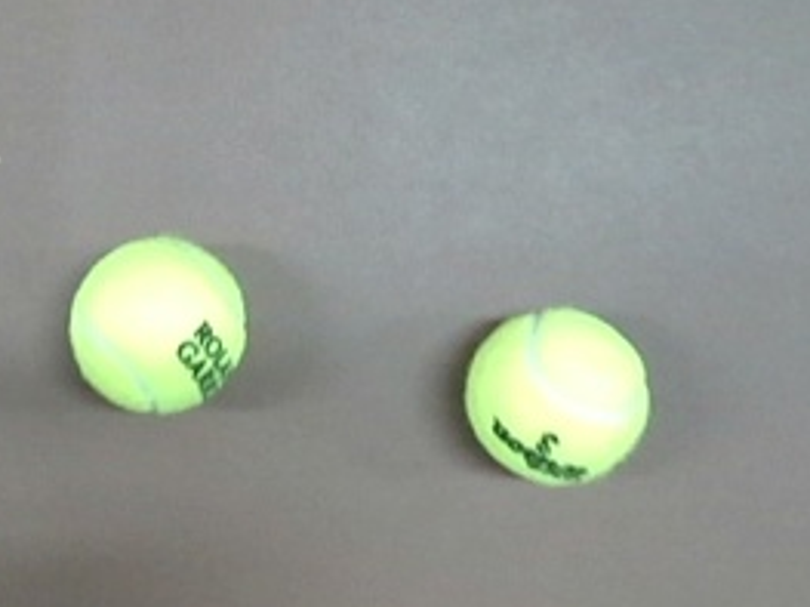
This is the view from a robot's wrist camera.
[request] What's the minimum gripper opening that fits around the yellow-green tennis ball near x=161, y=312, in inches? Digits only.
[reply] 2.5
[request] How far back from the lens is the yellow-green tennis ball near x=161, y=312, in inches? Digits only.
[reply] 17.1
